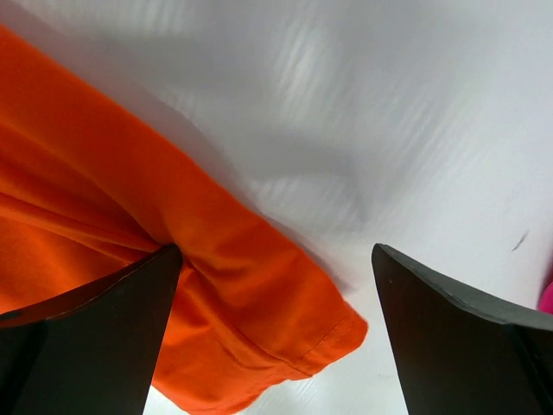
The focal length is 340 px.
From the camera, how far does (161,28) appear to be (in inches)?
3.96

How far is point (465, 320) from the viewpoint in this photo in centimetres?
7.7

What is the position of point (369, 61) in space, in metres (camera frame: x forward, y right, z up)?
(0.114, 0.031, 0.051)

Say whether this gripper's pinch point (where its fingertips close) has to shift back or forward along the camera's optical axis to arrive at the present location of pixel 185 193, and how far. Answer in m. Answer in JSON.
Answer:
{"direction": "back", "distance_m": 0.024}

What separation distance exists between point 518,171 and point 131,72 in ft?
0.538

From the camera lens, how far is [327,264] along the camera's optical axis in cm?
17.2

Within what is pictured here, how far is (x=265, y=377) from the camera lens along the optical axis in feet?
0.600

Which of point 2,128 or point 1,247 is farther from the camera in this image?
point 1,247

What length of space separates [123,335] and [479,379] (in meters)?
0.093

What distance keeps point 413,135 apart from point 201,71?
0.084 metres

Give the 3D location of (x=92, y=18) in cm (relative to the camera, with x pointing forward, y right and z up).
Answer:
(9.7, -5.4, 5.6)

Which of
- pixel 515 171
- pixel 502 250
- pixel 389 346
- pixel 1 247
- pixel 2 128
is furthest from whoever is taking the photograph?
pixel 389 346

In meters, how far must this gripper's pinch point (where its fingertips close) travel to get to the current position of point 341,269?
0.045

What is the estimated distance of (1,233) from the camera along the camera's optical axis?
0.401 ft

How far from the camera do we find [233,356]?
16.9 centimetres

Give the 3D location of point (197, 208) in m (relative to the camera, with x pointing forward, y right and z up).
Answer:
(0.129, -0.031, 0.001)

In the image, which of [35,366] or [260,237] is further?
[260,237]

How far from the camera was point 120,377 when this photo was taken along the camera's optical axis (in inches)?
3.81

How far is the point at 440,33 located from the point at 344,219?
80mm

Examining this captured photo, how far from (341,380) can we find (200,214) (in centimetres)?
19.0

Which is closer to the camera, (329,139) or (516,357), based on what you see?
(516,357)

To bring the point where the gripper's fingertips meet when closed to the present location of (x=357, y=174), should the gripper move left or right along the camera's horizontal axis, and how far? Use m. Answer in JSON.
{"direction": "right", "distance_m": 0.035}

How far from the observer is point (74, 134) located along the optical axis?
10.7cm

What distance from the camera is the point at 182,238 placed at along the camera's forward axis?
0.432 ft

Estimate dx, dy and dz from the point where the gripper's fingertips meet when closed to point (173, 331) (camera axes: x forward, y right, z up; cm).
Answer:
(0.8, -4.8, -3.9)

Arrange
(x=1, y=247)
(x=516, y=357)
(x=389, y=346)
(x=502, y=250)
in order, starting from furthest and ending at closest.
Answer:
(x=389, y=346), (x=502, y=250), (x=1, y=247), (x=516, y=357)
